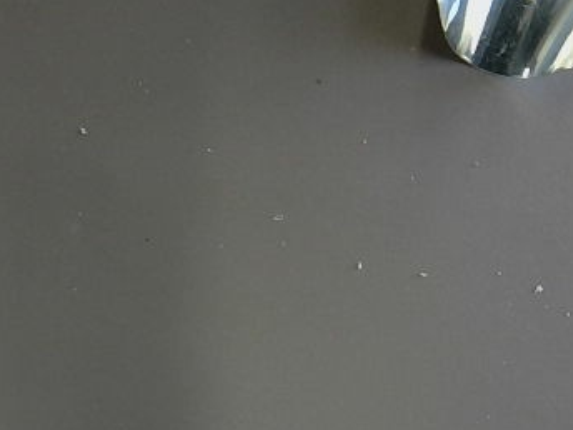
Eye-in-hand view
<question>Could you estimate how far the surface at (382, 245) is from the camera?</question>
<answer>~34.8 centimetres</answer>
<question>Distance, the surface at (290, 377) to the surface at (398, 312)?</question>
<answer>~5.7 centimetres</answer>
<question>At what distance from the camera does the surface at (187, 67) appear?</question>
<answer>~34.6 centimetres</answer>
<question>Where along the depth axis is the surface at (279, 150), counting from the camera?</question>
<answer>~34.7 centimetres</answer>
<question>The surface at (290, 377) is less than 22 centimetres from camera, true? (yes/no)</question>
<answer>no</answer>
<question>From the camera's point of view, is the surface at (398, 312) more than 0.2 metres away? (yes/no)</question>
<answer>yes</answer>
